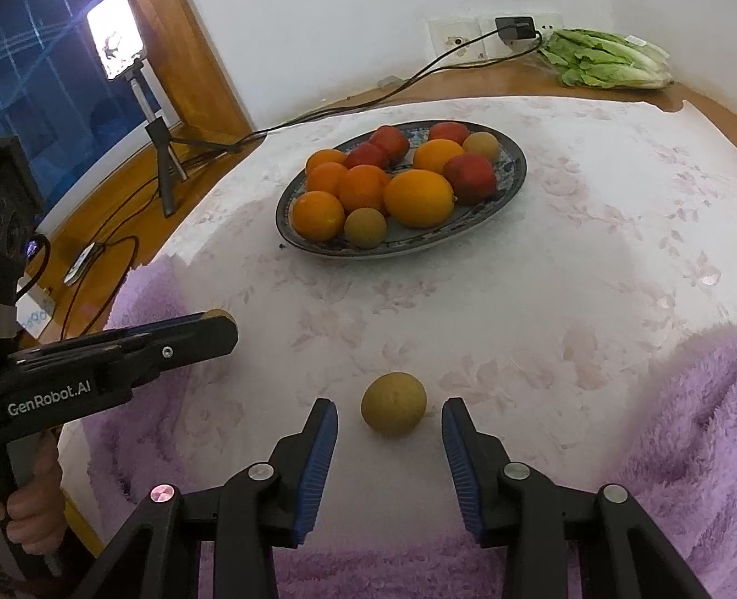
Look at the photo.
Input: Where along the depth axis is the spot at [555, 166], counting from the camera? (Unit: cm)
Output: 20.8 centimeters
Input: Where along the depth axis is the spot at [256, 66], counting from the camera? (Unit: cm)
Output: 43.0 centimeters
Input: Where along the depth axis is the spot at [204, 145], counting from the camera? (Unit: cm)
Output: 46.2 centimeters
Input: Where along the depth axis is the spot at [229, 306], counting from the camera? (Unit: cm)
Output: 21.4 centimeters
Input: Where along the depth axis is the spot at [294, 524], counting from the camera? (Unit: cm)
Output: 6.2 centimeters
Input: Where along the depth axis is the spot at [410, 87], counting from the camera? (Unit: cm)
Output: 44.6 centimeters
